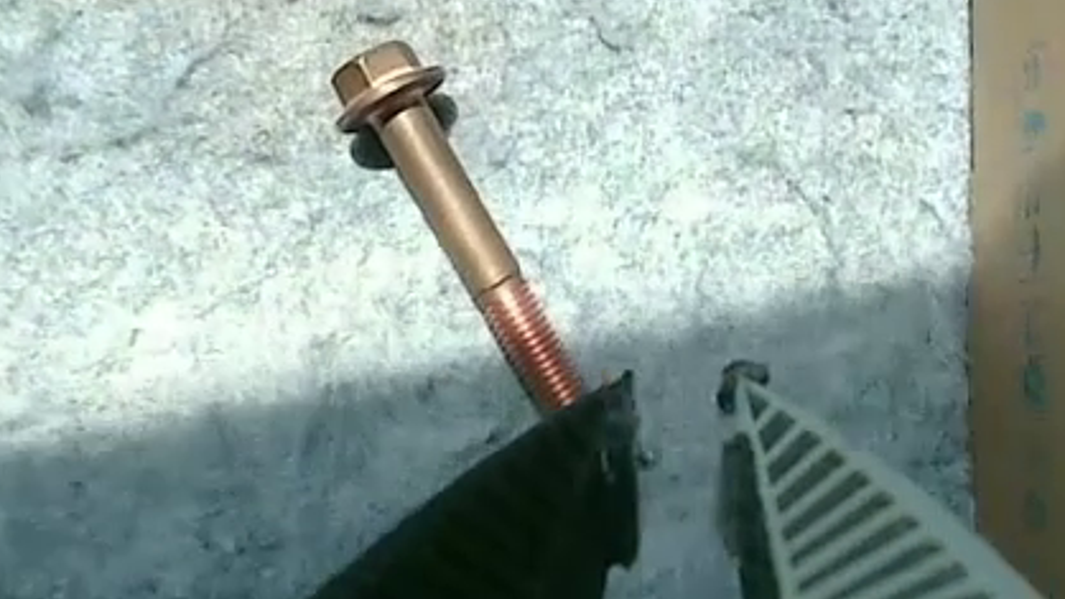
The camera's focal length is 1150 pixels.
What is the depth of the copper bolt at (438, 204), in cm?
19.5
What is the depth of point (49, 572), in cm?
18.3
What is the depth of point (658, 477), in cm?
20.4
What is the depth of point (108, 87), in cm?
20.0
